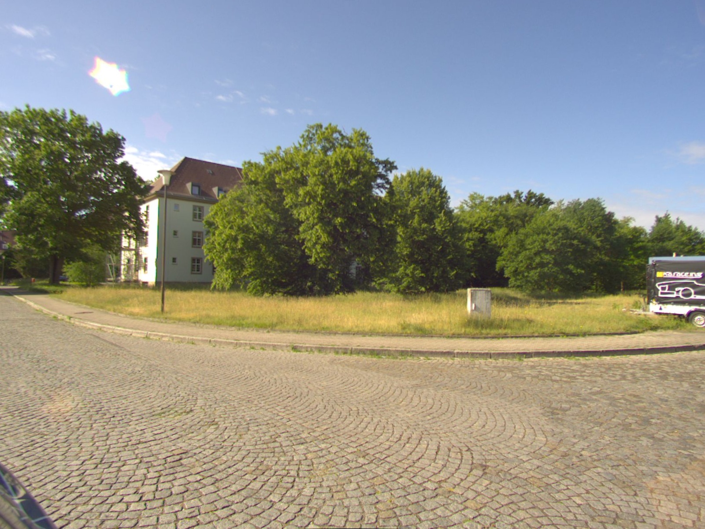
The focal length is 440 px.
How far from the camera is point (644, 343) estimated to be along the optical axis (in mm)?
11202

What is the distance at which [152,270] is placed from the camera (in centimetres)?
5718

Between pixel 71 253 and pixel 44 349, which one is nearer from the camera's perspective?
pixel 44 349

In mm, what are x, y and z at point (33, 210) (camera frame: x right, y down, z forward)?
(-27333, -4466, 37684)

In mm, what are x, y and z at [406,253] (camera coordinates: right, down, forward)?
(4860, -996, 39565)

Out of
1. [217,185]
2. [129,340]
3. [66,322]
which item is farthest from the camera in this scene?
[217,185]

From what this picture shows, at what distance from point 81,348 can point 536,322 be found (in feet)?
38.3

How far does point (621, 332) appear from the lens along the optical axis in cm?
1249

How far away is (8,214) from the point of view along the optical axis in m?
41.8

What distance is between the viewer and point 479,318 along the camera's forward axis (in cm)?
1207

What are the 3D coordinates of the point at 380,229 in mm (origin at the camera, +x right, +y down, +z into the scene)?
(1765, -2115, 27756)

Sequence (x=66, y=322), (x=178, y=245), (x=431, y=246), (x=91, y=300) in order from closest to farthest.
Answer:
(x=66, y=322), (x=91, y=300), (x=431, y=246), (x=178, y=245)

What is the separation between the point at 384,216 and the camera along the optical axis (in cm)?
2694

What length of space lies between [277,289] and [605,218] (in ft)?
157

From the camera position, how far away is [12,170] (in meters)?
38.1

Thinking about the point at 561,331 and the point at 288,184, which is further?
the point at 288,184

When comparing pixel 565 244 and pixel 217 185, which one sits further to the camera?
pixel 217 185

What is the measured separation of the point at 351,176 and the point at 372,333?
63.3ft

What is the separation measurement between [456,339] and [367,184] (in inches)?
817

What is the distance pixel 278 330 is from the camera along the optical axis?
40.7 ft

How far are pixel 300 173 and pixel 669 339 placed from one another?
21611 millimetres

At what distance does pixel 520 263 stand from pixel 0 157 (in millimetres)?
55287

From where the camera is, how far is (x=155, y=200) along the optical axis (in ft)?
187
